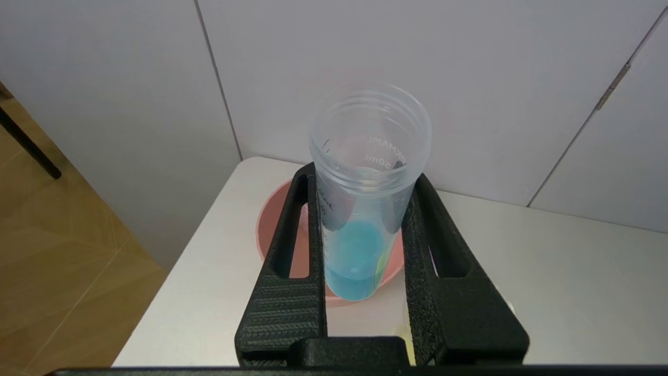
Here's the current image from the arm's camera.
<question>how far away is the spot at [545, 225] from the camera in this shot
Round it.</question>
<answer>About 42 centimeters.</answer>
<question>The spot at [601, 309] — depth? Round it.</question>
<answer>About 35 centimeters.</answer>
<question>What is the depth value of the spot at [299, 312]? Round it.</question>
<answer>About 7 centimeters.</answer>
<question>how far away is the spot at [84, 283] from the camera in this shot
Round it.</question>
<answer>About 121 centimeters.</answer>
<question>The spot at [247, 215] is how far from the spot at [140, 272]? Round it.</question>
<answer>About 103 centimeters.</answer>
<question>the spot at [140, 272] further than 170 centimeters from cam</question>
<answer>No.</answer>
